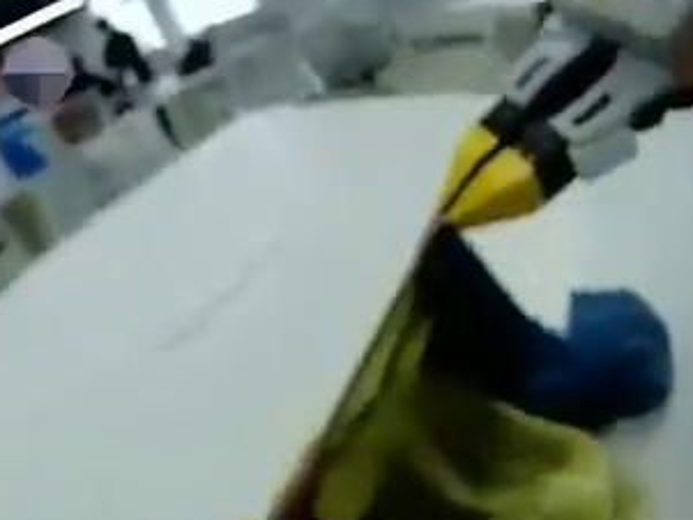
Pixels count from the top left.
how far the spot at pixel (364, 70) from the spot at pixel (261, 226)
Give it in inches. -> Estimated: 123.2 inches.
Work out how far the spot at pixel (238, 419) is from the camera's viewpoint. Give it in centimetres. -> Looks like 39.6 centimetres.
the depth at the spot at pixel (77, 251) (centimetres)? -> Looks like 84.7 centimetres.
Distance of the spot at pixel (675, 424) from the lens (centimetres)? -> 27.7 centimetres, roughly.
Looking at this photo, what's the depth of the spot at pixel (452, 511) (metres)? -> About 0.251 metres from the camera.
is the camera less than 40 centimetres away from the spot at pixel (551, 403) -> Yes
